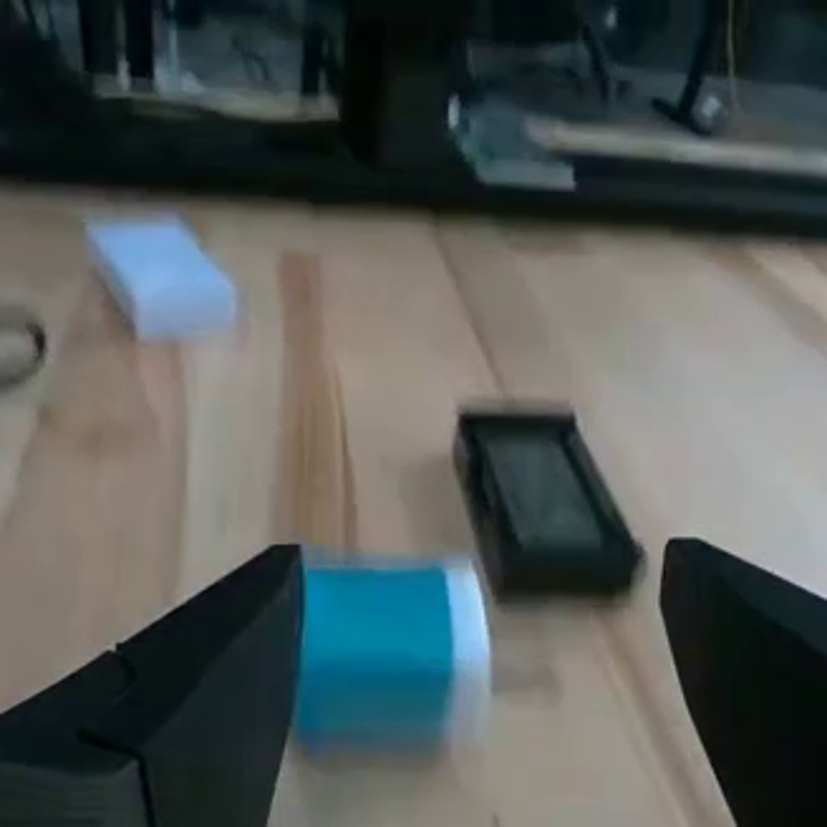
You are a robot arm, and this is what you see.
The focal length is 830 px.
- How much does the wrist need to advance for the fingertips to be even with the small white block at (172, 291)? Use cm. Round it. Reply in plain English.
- 17 centimeters forward.
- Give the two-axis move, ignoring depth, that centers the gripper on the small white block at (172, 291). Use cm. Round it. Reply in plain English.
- Adjust 9 centimeters to the left and 1 centimeter up.
